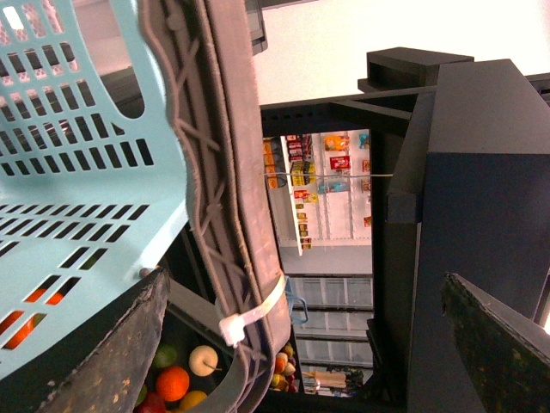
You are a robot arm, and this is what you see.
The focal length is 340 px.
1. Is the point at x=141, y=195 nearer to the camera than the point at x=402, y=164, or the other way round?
point at x=141, y=195
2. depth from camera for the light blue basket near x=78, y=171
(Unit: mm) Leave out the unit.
315
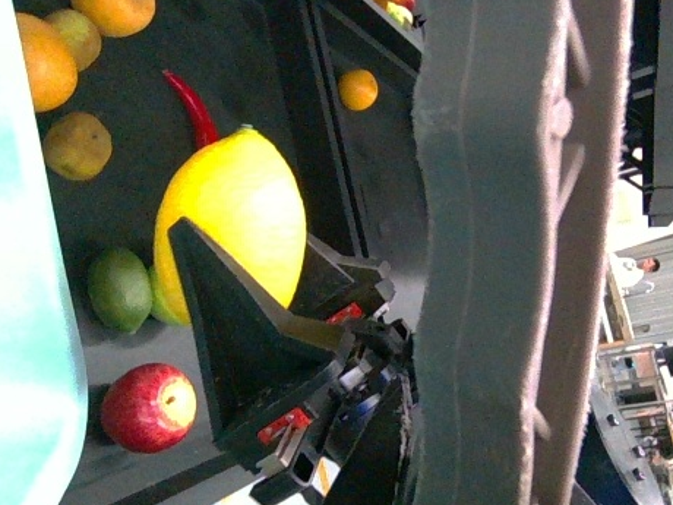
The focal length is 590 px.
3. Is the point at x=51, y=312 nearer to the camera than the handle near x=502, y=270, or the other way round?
handle near x=502, y=270
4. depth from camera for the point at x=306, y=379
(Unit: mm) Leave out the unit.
187
